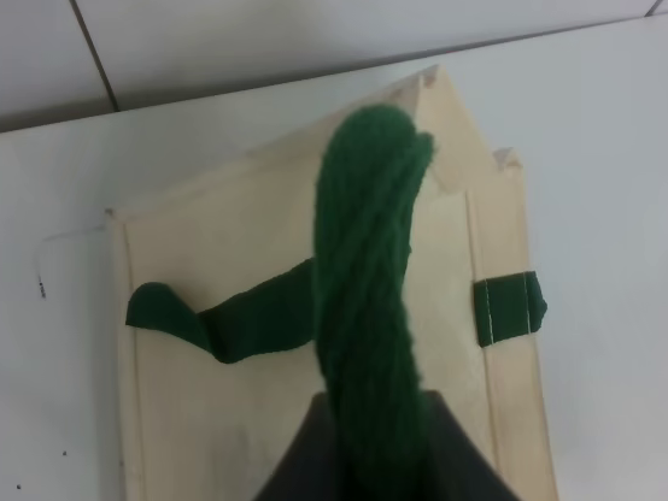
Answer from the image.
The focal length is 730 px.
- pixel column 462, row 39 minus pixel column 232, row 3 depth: 8.2 centimeters
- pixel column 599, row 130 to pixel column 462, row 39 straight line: 11.1 centimeters
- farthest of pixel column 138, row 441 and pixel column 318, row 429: pixel column 138, row 441
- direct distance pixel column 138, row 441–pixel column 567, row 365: 25.3 centimeters
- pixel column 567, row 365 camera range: 43.1 centimeters
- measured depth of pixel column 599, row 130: 47.4 centimeters
